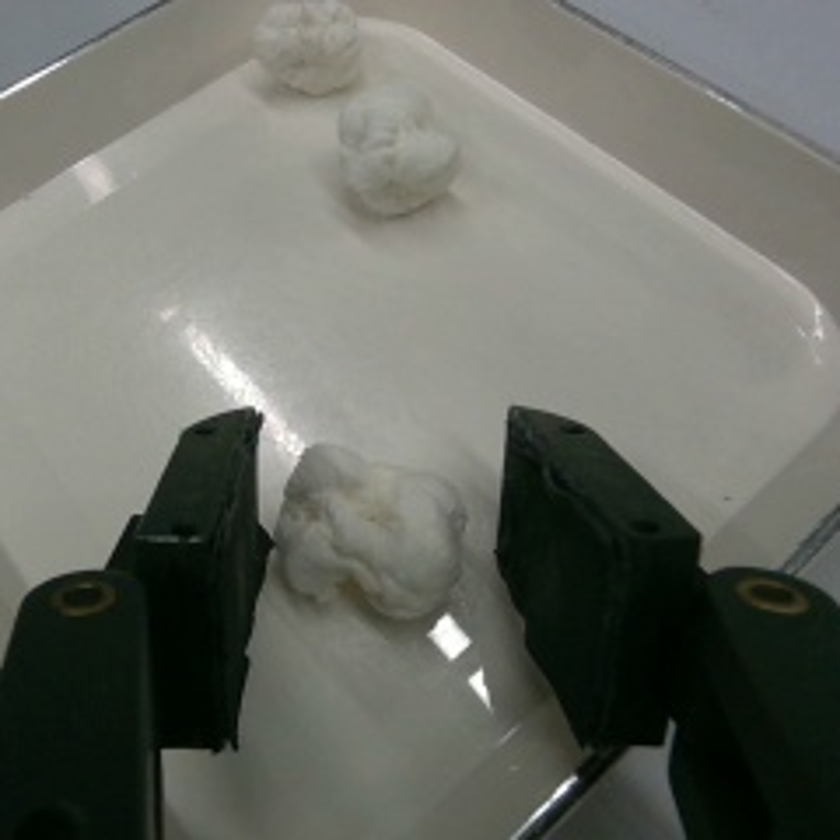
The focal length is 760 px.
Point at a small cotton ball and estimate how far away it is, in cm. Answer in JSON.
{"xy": [397, 152], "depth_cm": 12.8}
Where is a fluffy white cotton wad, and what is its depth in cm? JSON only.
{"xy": [372, 519], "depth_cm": 10.0}
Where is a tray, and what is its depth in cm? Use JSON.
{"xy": [103, 271], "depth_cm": 14.4}
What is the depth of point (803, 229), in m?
0.12
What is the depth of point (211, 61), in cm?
16.5
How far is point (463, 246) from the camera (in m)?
0.14
